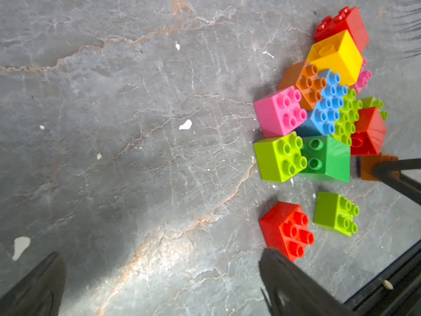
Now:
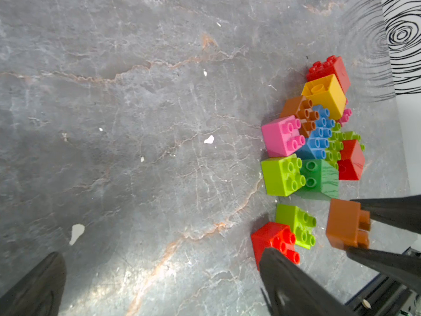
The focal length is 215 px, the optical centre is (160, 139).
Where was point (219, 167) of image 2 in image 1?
[200, 155]
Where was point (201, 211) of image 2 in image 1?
[178, 207]
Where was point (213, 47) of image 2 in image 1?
[188, 13]
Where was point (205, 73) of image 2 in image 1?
[178, 46]
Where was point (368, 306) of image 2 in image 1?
[391, 287]
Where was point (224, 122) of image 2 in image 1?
[205, 103]
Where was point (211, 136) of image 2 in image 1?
[188, 120]
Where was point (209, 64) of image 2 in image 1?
[183, 35]
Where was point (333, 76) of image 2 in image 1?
[346, 32]
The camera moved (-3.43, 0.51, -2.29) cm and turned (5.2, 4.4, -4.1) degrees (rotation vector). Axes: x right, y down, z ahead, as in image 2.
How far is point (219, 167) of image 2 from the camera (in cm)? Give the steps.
In image 1: (200, 155)
Lens distortion: small
With the camera's turn undone = (200, 155) rotated by (-5.2, -4.4, 4.1) degrees = (182, 177)
Parallax in x = 182 - 219 = -37 px
Pixels from centre = 182 - 160 = 22 px
Depth = (focal length * move right - pixels from centre * move ahead) / parallax = (215 * (-3.43) - 22 * (-2.29)) / (-37) = (-737.45 - (-50.38)) / (-37) = -687.07 / (-37) = 18.6 cm
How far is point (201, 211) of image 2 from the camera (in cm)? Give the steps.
In image 1: (178, 207)
Lens distortion: small, but non-square pixels can throw off triangulation
Estimated depth ~ 16.6 cm
